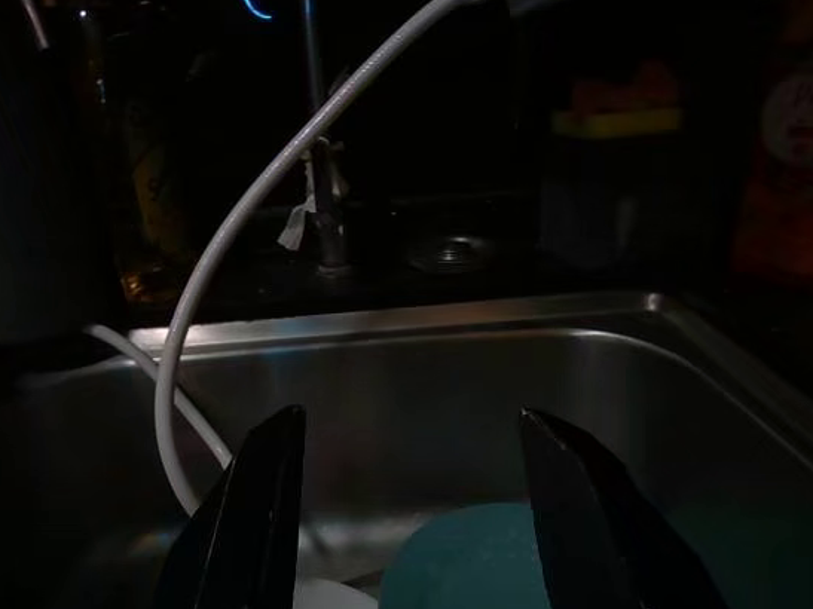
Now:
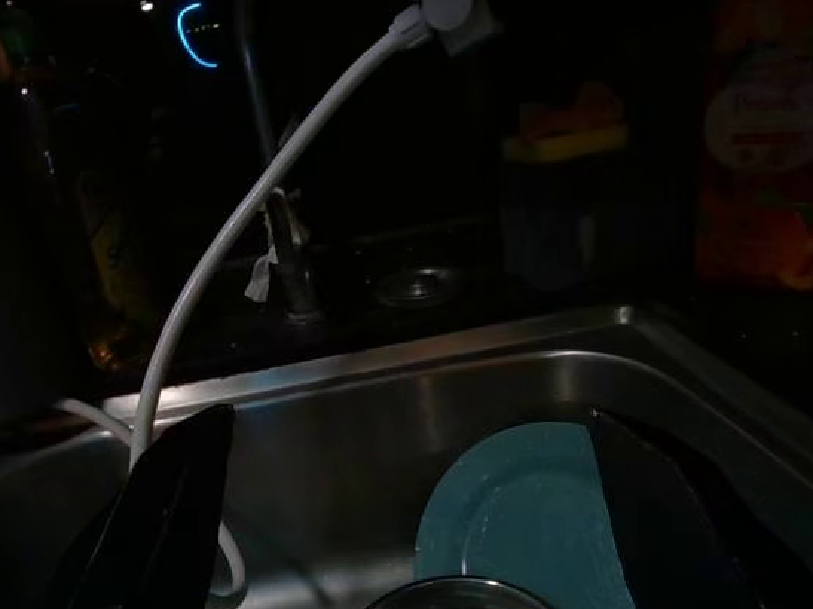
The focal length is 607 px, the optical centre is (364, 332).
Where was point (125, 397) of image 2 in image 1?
[152, 330]
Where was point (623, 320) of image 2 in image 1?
[651, 306]
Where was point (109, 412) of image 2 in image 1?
[134, 342]
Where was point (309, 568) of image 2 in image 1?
[309, 516]
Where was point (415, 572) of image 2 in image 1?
[414, 532]
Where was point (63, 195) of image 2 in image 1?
[111, 122]
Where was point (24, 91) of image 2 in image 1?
[83, 14]
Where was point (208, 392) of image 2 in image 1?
[233, 334]
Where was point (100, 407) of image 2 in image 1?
[126, 336]
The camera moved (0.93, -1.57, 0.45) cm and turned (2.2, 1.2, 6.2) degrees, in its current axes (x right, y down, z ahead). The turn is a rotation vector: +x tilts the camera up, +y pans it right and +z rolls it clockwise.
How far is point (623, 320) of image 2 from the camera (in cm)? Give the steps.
Same point in image 1: (651, 306)
Lens distortion: small
Corrected for the turn = (651, 306) rotated by (-2.2, -1.2, -6.2) degrees = (632, 300)
Disparity in y = 300 - 320 = -20 px
Pixels from centre = 300 - 332 = -32 px
Depth = (focal length * move down - pixels from centre * move ahead) / disparity = (607 * (-1.57) - (-32) * 0.45) / (-20) = (-952.99 - (-14.4)) / (-20) = -938.59 / (-20) = 46.9 cm
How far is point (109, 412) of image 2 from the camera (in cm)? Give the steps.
Same point in image 1: (134, 342)
Lens distortion: small
Corrected for the turn = (134, 342) rotated by (-2.2, -1.2, -6.2) degrees = (123, 391)
Disparity in y = 391 - 412 = -21 px
Pixels from centre = 391 - 332 = 59 px
Depth = (focal length * move down - pixels from centre * move ahead) / disparity = (607 * (-1.57) - 59 * 0.45) / (-21) = (-952.99 - 26.55) / (-21) = -979.54 / (-21) = 46.6 cm
